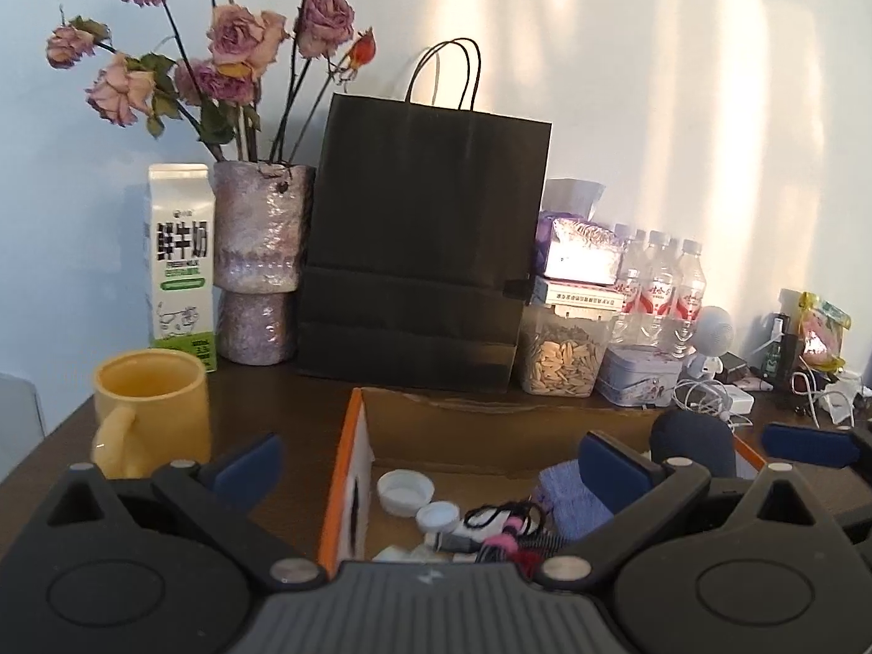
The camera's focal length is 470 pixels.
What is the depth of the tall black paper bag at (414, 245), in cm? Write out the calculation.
Real size ≈ 25.0 cm
Edge pixels: (310, 231), (529, 262)
Size in pixels = sqrt((529 - 310)^2 + (262 - 231)^2) = 221 px
Depth = focal length * real size / size in pixels = 470 * 25.0 / 221 = 53.2 cm
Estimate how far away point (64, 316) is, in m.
0.599
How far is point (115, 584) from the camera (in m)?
0.046
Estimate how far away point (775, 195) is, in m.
0.651
